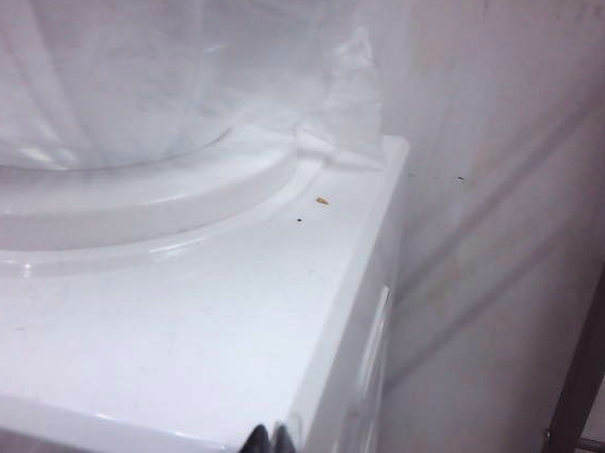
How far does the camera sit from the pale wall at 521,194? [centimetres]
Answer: 36.1 cm
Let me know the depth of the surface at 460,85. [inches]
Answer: 13.4 in
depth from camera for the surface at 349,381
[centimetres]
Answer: 19.5 cm
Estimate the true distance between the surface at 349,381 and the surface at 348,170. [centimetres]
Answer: 11.7 cm
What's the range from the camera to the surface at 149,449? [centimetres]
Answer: 11.8 cm
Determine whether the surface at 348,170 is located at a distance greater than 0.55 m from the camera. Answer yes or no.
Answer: No
